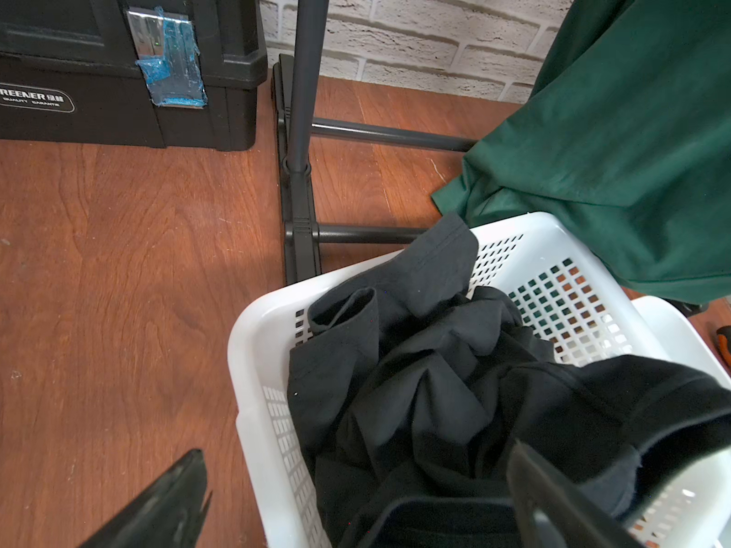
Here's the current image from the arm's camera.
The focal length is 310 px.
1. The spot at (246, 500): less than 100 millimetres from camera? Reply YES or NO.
NO
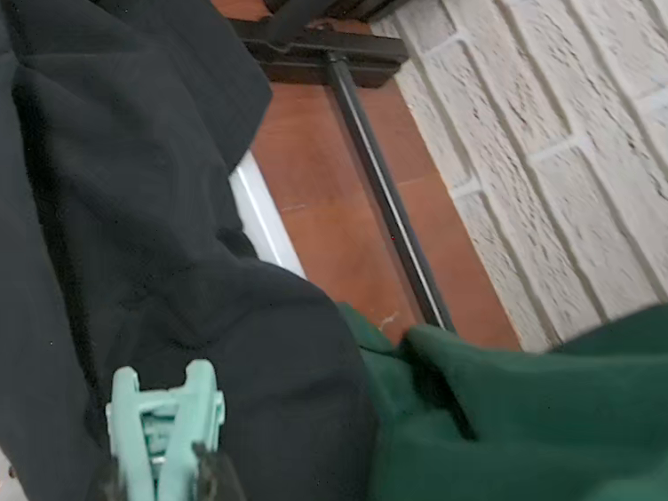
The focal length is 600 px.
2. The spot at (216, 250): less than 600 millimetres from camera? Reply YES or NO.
YES
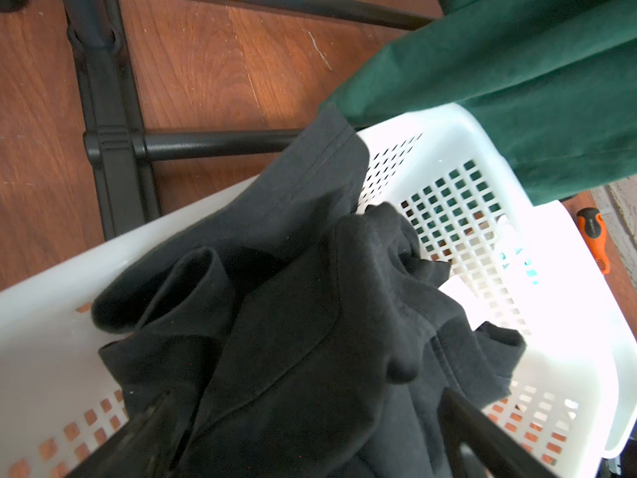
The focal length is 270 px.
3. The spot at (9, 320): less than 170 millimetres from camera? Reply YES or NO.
YES
